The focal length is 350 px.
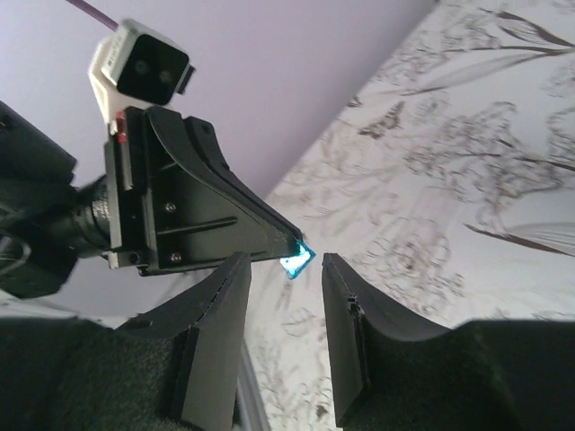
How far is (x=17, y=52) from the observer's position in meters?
0.53

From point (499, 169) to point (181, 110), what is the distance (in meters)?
0.52

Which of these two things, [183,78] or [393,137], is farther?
[393,137]

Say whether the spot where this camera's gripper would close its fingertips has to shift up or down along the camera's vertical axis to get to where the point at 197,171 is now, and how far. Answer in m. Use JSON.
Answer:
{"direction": "up", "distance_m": 0.044}

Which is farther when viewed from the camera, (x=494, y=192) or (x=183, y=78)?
(x=494, y=192)

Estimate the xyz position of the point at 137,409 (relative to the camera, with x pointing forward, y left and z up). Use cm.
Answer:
(4.7, 2.1, -2.6)

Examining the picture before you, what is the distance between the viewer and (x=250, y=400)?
472 millimetres

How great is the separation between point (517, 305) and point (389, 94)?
432 millimetres

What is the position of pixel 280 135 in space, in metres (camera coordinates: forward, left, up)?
(0.712, 0.019, 0.166)

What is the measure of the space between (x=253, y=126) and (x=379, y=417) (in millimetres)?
665

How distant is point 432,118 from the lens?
0.51 metres

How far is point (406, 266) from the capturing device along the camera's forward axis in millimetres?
412

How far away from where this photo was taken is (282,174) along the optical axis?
29.66 inches

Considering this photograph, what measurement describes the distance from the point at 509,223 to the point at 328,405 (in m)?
0.27

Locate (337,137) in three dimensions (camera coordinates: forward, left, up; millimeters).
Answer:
(672, -89, 152)

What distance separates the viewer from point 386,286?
1.366 feet

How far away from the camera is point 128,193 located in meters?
0.21

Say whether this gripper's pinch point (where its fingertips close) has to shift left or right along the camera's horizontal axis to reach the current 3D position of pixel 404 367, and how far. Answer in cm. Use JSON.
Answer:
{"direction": "right", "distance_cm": 2.1}

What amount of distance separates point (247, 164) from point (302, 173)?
11.7cm

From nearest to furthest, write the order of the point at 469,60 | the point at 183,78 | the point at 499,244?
the point at 183,78 → the point at 499,244 → the point at 469,60

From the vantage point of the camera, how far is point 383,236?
46.2 cm

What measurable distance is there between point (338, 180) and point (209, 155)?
394mm

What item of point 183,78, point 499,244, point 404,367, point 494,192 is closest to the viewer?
point 404,367

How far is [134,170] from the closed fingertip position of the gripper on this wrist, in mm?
110

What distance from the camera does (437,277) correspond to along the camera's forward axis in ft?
1.24

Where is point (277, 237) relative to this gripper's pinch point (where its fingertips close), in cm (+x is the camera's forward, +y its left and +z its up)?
(3.2, 0.1, 0.8)
